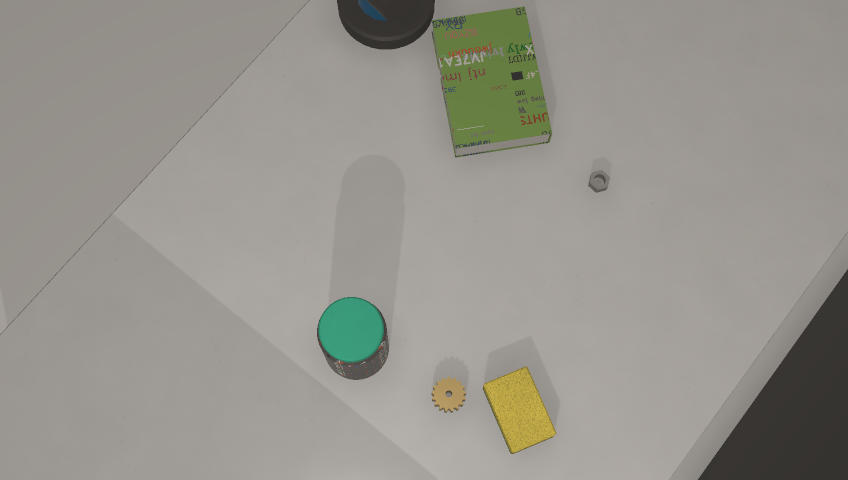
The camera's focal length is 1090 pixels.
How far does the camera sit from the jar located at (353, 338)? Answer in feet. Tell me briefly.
It's 4.3 ft away.
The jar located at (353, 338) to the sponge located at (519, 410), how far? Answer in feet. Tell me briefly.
Close to 0.8 ft.
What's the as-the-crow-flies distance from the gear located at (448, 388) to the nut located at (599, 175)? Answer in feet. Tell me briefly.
Approximately 1.2 ft.
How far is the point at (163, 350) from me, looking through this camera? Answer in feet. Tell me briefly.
Close to 4.7 ft.
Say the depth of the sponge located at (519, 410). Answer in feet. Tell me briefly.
Close to 4.5 ft.
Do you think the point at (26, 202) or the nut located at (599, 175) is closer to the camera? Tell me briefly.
Looks like the nut located at (599, 175).
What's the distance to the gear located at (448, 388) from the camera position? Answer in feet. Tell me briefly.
Estimated at 4.6 ft.
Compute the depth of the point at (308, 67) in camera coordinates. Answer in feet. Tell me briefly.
Somewhere near 5.1 ft.
